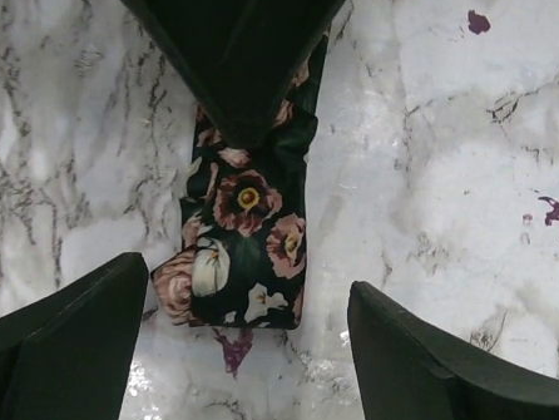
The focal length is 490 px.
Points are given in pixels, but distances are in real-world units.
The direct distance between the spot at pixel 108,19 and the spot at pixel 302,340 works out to 5.2 in.
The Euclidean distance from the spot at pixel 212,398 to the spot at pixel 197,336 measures 0.9 in.
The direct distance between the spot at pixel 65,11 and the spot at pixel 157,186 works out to 2.6 in.
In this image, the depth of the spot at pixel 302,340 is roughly 7.2 in.
